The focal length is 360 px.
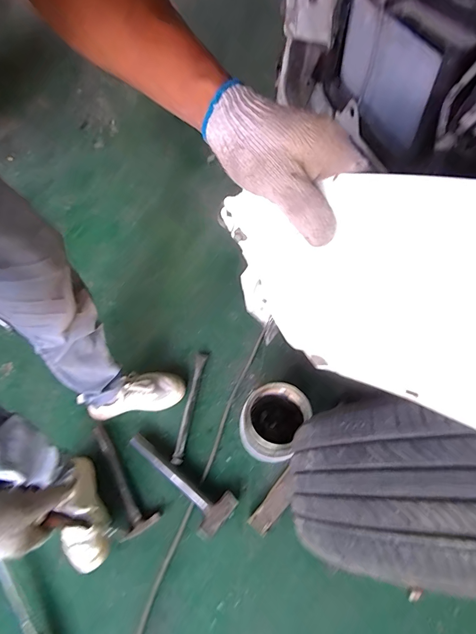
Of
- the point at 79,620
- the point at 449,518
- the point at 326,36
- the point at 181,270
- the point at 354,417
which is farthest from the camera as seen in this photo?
the point at 181,270

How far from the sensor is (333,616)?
773mm

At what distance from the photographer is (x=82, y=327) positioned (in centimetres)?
70.5

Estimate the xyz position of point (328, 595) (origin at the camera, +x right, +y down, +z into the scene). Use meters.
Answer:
(0.198, 0.613, 0.794)

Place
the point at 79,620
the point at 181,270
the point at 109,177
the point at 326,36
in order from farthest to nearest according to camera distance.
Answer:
the point at 109,177, the point at 181,270, the point at 79,620, the point at 326,36

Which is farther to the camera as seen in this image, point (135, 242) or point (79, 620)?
point (135, 242)

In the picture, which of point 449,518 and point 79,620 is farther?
point 79,620

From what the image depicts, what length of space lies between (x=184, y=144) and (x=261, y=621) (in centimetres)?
173.2

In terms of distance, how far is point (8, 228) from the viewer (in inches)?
20.91

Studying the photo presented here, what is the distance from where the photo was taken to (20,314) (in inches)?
24.56

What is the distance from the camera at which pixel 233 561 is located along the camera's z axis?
83.5 centimetres

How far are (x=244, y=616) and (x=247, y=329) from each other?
2.450 ft

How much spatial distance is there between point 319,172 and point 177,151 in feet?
5.20

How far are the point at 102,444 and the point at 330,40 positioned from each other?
3.393 feet

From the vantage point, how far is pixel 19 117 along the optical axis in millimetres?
1772

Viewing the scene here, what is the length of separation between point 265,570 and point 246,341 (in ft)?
2.01

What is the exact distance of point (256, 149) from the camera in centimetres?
25.4

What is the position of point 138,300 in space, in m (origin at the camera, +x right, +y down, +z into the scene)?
(-0.343, -0.056, 1.242)

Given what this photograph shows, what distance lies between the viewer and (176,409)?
102.8cm

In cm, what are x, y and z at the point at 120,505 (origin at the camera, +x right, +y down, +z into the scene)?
(-29.4, 47.4, 90.8)

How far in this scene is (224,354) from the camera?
3.653 ft

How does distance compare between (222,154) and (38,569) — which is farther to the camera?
(38,569)

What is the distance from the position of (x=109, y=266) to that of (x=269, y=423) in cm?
79.7
